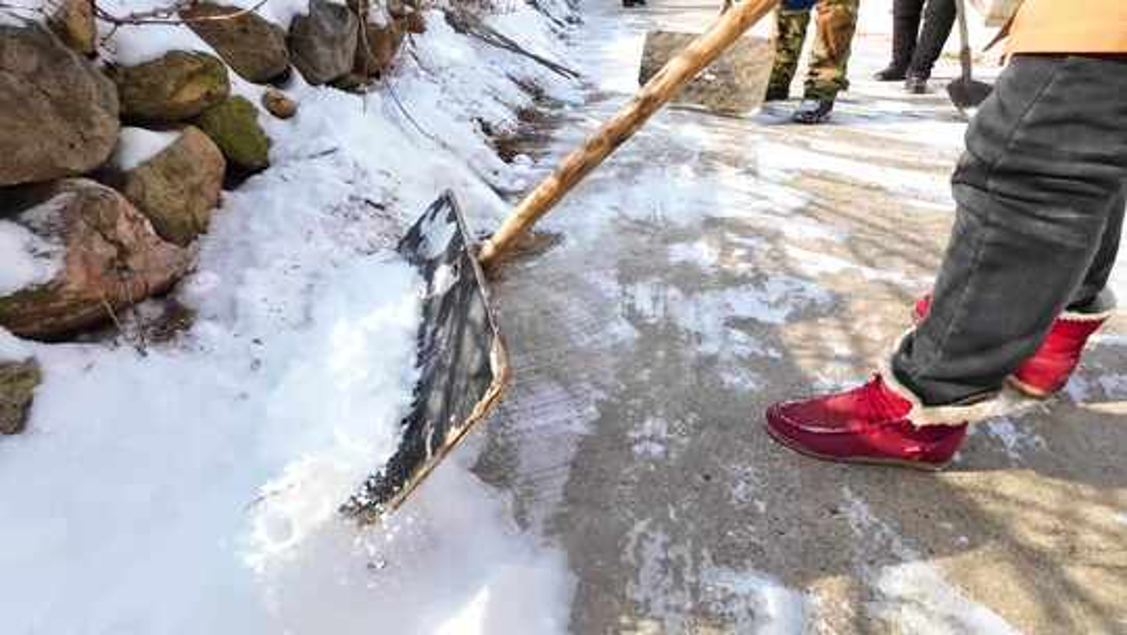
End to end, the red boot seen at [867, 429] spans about 1.0 feet.
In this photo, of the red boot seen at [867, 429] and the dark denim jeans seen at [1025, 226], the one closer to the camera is the dark denim jeans.
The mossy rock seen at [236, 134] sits 5.6 feet from the camera.
